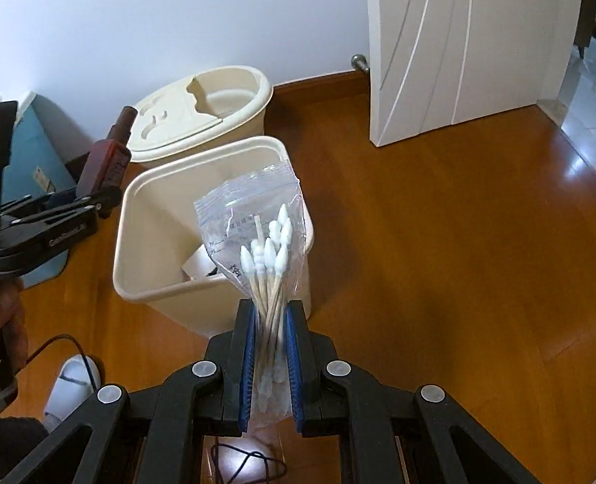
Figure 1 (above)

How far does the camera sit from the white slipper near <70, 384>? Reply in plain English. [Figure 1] That's 17.0 inches.
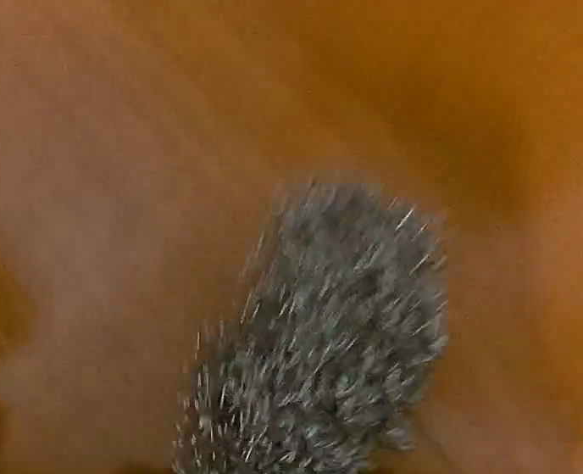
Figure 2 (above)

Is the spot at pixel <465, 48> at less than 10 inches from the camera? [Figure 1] no
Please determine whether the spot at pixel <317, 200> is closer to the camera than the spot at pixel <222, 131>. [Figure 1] no
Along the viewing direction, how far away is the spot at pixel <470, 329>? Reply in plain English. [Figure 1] I'd estimate 18.8 inches.
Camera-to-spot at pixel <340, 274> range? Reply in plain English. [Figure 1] It's 22.4 inches away.
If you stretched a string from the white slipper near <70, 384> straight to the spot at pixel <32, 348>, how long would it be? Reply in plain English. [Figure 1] I get 9.8 inches.
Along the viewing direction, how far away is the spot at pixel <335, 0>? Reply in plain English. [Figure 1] The spot at pixel <335, 0> sits about 24.0 inches away.
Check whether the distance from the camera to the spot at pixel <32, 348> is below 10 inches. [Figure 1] no
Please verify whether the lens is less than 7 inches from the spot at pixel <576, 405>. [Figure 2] yes
